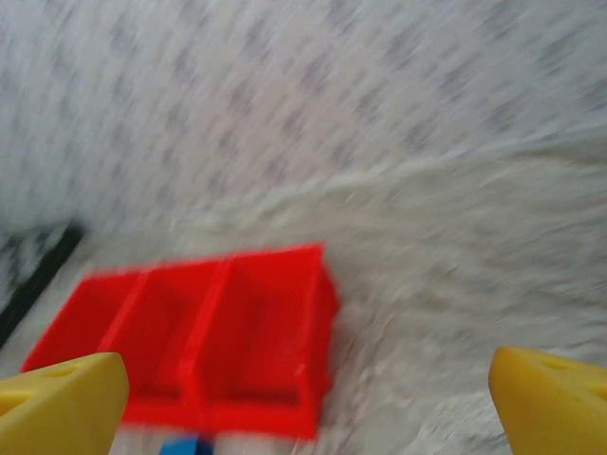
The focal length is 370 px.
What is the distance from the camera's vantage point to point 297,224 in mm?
560

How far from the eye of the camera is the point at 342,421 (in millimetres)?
336

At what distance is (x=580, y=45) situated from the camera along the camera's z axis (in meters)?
0.434

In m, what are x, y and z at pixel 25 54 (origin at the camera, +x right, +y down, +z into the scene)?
(-0.405, -0.251, 0.531)

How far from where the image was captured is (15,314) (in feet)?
2.092

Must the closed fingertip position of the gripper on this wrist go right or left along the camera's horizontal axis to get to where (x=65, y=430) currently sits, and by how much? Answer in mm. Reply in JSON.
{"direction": "left", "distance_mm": 48}

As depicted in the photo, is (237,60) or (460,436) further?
(237,60)

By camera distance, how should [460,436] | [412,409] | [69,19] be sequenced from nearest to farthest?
[460,436] < [412,409] < [69,19]

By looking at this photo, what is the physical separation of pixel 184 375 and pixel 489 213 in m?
0.381

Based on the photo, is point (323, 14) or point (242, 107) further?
point (242, 107)

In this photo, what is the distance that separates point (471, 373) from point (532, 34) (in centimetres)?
39.2

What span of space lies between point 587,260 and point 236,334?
366 mm

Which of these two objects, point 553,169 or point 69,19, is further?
point 69,19

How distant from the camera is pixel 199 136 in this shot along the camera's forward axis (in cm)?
59.3

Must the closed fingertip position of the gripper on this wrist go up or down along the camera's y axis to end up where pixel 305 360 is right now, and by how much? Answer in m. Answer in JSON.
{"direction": "down", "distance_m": 0.075}

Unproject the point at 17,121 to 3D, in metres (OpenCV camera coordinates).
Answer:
(-0.485, -0.179, 0.618)

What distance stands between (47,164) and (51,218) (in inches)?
6.37

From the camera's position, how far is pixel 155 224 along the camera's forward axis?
72.0 cm

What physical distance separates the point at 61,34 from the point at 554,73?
0.653 metres

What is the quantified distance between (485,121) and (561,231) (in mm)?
197

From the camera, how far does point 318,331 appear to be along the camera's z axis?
1.163ft

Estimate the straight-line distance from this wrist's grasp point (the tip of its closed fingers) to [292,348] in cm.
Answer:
32.7

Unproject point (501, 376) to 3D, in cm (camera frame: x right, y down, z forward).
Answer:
(4.8, 3.6, 8.9)

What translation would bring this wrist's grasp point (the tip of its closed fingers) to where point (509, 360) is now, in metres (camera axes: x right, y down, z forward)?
(0.047, -0.005, -0.008)

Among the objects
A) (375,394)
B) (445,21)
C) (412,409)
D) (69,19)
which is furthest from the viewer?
(69,19)

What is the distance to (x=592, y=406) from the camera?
0.063m

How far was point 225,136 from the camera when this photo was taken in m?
0.587
